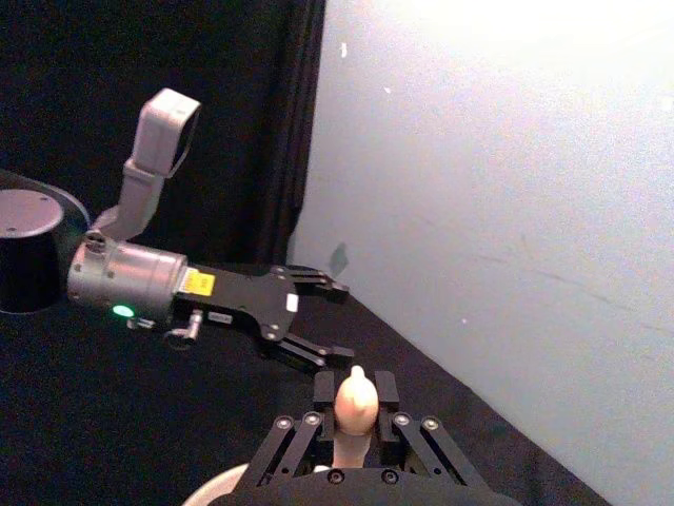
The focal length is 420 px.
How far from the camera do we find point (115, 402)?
1.275 feet

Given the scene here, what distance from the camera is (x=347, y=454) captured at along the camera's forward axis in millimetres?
152

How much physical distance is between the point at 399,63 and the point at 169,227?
1.941ft

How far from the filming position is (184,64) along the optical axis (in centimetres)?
84.0

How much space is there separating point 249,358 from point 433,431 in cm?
40.7

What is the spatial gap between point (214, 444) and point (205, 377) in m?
0.101

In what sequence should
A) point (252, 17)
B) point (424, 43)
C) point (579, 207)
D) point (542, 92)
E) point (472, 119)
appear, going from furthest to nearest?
1. point (252, 17)
2. point (424, 43)
3. point (472, 119)
4. point (542, 92)
5. point (579, 207)

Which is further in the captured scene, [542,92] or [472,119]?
[472,119]

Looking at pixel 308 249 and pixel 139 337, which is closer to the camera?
pixel 139 337

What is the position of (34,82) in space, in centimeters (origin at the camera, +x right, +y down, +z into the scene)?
(-54.2, -30.7, 74.0)

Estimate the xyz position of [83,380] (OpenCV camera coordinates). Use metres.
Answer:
(-0.251, 0.127, 0.410)

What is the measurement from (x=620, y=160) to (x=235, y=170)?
757 millimetres

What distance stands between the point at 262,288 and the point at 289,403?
152 mm

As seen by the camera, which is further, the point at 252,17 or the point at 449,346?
the point at 252,17

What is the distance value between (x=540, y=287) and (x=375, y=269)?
1.026 ft

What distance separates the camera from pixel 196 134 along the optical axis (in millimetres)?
890

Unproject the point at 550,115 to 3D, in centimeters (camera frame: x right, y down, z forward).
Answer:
(23.9, -15.3, 45.6)

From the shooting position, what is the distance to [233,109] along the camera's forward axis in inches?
35.75

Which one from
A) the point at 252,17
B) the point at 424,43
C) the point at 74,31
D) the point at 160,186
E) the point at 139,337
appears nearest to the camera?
the point at 160,186

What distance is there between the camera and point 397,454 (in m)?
0.135

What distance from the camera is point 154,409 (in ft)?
1.286

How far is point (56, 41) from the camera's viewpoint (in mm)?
736

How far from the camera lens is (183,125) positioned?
243 mm
